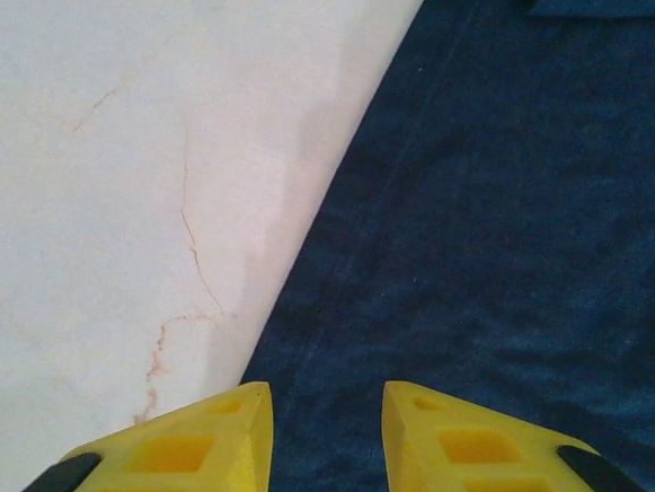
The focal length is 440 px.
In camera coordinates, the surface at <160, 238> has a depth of 18.4 centimetres.
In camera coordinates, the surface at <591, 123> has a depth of 18.6 centimetres.
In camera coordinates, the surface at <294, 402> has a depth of 17.6 centimetres.
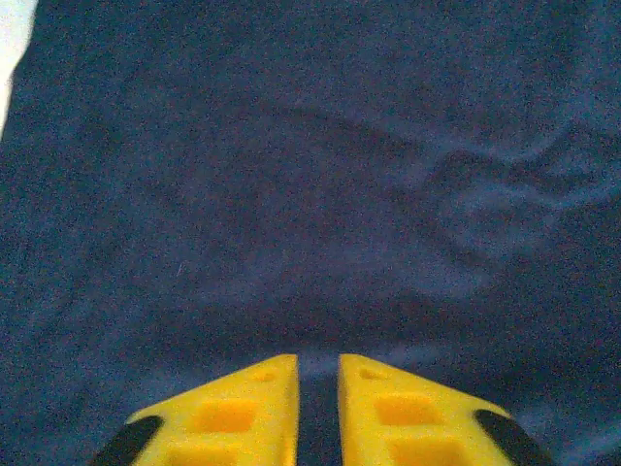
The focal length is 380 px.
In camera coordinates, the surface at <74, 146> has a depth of 15.4 centimetres.
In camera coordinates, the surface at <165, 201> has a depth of 15.3 centimetres.
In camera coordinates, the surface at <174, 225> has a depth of 15.3 centimetres.
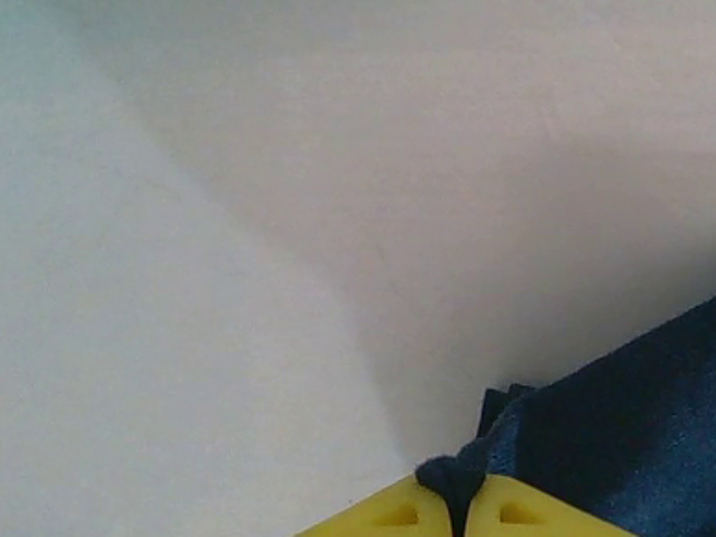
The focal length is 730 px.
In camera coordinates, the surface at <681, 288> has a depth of 15.0 centimetres.
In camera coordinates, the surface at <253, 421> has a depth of 18.1 centimetres.
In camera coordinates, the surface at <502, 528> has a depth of 7.5 centimetres.
